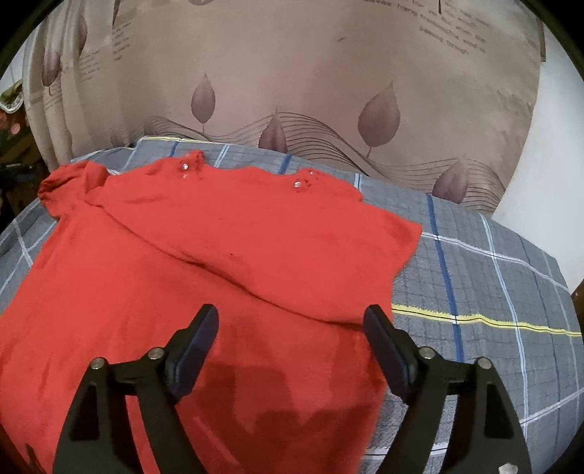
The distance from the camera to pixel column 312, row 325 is 0.13 metres.
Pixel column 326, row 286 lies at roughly 0.15 metres from the camera.
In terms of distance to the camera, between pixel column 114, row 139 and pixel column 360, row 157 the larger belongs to pixel column 114, row 139.
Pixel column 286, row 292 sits 0.15 metres from the camera.
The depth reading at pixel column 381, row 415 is 0.10 metres.
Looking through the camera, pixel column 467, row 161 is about 0.23 metres away.
